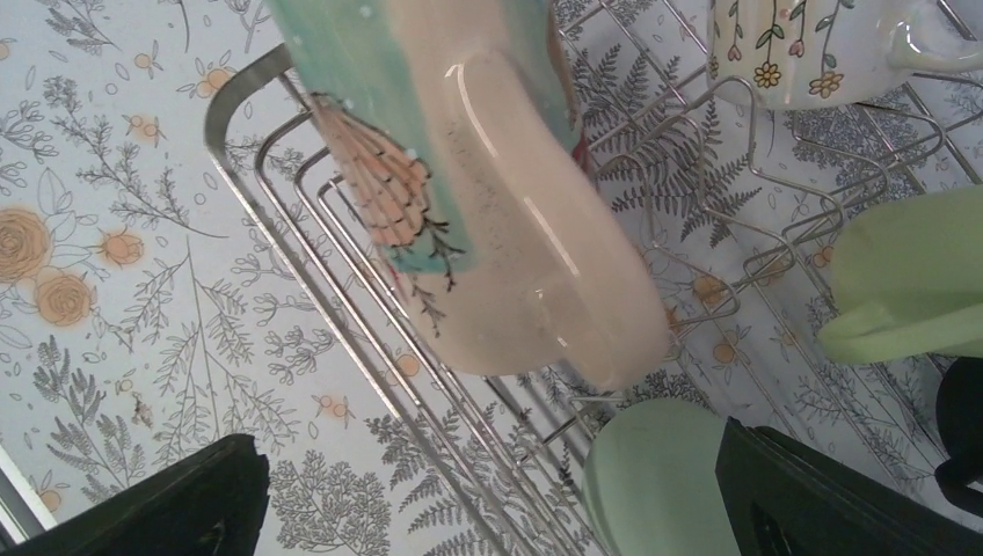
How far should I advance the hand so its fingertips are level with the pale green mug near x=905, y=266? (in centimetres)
14.1 centimetres more.
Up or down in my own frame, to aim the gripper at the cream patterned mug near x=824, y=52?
Go up.
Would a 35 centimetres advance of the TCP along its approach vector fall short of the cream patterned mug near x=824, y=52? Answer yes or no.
No
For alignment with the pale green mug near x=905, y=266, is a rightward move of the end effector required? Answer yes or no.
Yes
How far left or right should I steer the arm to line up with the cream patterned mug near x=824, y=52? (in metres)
Close to 0.127 metres right.
